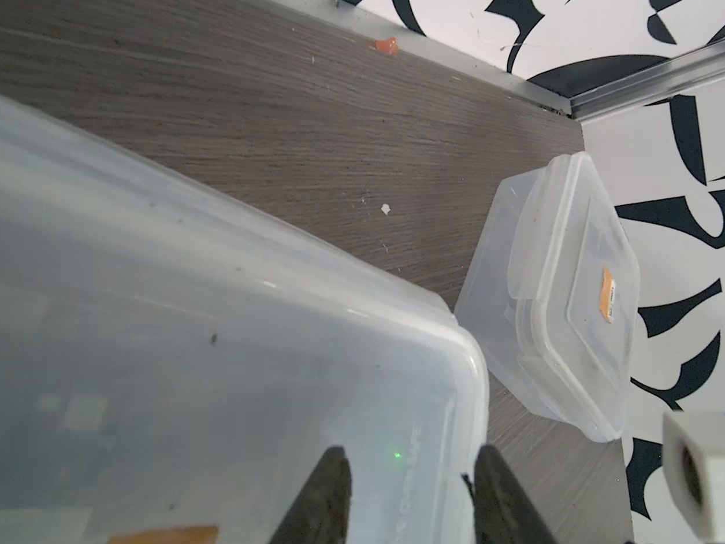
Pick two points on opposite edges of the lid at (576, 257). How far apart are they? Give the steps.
True size ≈ 19.3 cm
Edges: (558, 412), (588, 155)
Size in pixels = √((588 - 558)² + (412 - 155)²) = 259 px
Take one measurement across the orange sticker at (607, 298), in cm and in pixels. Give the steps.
True size ≈ 3.9 cm
Edges: (606, 319), (609, 270)
Size in pixels = √((609 - 606)² + (319 - 270)²) = 49 px
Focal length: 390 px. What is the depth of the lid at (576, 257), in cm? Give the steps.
Depth = focal length × true size / size in pixels = 390 × 19.3 / 259 = 29.1 cm
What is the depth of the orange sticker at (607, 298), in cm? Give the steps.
Depth = focal length × true size / size in pixels = 390 × 3.9 / 49 = 31.0 cm
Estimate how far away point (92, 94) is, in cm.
15.8
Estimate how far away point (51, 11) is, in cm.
15.2
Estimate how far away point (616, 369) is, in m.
0.316
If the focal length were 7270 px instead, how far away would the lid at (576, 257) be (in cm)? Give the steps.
Depth = focal length × true size / size in pixels = 7270 × 19.3 / 259 = 541.7 cm
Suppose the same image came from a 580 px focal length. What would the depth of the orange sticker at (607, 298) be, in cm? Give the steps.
Depth = focal length × true size / size in pixels = 580 × 3.9 / 49 = 46.2 cm
